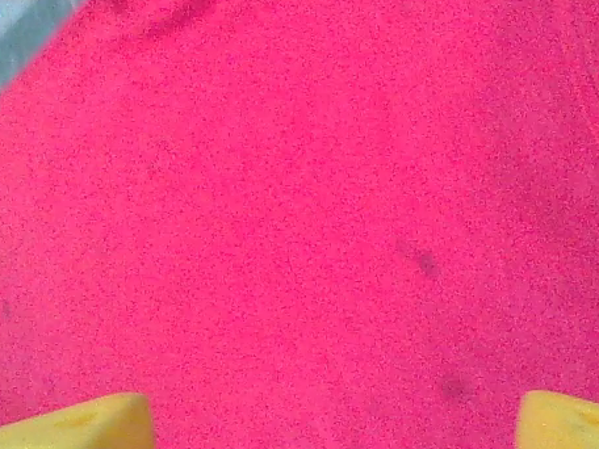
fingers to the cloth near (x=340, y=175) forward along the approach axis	0.181 meters
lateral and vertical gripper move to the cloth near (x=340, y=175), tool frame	0.004 meters to the right; 0.021 meters down
